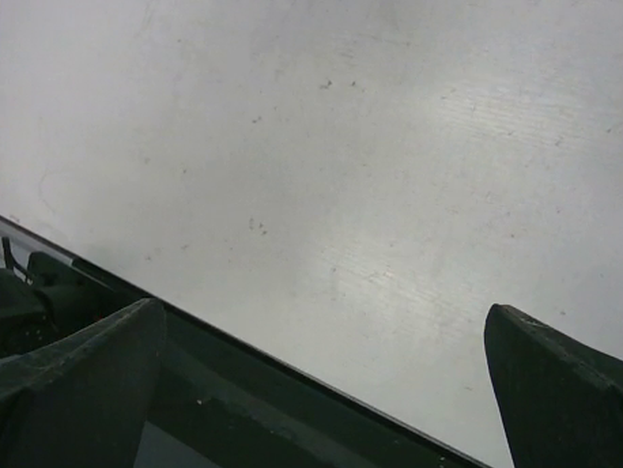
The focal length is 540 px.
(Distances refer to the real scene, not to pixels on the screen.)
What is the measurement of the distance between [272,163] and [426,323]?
20.9 centimetres

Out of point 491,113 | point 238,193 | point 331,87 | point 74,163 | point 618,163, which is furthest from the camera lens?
point 74,163

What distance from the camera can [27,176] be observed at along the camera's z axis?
0.68 m

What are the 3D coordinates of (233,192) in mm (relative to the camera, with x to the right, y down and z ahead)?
(-78, -42, 546)

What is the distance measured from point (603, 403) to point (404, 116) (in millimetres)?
403

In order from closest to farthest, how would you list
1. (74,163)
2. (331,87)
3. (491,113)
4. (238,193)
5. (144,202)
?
(491,113) < (331,87) < (238,193) < (144,202) < (74,163)

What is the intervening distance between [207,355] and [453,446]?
0.27 metres

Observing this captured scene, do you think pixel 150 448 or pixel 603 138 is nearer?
pixel 603 138

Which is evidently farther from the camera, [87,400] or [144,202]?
[144,202]

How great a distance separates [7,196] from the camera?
0.70 m

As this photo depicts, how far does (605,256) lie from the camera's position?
397 mm

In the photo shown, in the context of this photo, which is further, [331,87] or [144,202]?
[144,202]

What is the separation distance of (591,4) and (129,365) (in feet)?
1.38

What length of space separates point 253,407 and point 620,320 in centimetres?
35.2

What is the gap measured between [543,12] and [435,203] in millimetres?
169

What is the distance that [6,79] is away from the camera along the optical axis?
2.260ft

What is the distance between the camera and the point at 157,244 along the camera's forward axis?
0.59 meters

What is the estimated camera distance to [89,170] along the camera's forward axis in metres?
0.63

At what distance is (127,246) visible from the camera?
0.61 metres

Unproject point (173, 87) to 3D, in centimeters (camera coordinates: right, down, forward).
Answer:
(-14.5, -15.3, 57.1)

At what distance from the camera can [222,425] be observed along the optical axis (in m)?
0.57

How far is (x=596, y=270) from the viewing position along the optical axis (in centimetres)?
40.1

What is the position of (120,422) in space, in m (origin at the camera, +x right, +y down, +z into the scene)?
(-0.043, 0.042, 0.121)
